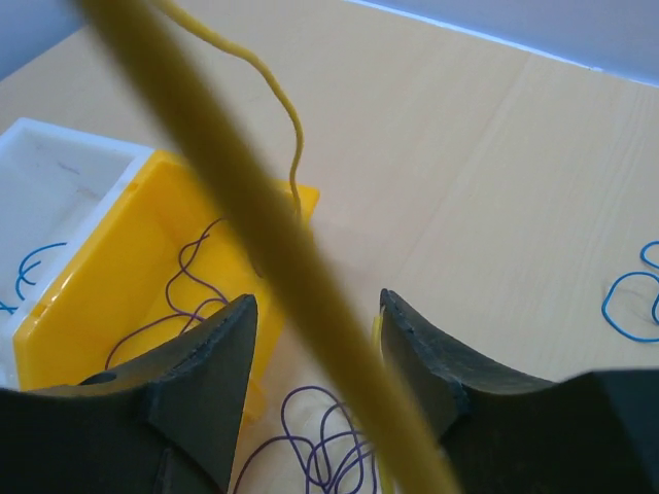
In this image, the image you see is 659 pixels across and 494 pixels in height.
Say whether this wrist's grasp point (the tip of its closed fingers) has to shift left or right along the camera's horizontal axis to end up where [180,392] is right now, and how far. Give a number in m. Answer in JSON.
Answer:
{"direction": "left", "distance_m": 0.020}

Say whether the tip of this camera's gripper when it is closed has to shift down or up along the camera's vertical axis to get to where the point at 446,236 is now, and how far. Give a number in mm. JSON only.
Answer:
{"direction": "up", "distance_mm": 30}

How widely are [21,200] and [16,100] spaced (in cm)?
21.9

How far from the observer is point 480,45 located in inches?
17.18

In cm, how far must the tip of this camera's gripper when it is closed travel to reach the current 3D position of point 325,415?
13.3

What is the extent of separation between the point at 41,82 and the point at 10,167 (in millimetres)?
231

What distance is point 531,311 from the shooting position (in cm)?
28.0

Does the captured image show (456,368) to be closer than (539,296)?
Yes

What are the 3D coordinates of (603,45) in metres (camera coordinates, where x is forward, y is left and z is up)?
(0.397, -0.269, 0.202)

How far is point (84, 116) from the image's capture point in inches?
16.41

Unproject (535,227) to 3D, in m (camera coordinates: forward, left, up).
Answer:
(0.314, -0.159, 0.017)

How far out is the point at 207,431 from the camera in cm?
7.8

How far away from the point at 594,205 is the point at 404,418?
31.8 cm

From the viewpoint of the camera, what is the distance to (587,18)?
0.387 meters

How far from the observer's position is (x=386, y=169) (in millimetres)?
354

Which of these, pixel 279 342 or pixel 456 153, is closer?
pixel 279 342

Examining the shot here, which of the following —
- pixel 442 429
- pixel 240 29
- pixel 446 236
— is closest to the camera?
pixel 442 429

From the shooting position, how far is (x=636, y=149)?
0.348 metres

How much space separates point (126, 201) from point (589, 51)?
452 millimetres

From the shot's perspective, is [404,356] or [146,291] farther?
[146,291]

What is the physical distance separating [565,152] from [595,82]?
0.105 m

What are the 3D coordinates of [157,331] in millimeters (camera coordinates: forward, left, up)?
(283, 122, -57)

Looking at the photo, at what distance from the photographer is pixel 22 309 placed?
213 mm

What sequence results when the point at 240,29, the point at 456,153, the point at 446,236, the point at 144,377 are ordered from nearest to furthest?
the point at 144,377 → the point at 446,236 → the point at 456,153 → the point at 240,29

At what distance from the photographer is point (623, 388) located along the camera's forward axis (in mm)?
33

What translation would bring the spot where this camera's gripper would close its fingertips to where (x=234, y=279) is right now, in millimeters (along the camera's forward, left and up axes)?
(153, 67, -3)

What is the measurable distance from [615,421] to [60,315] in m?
0.258
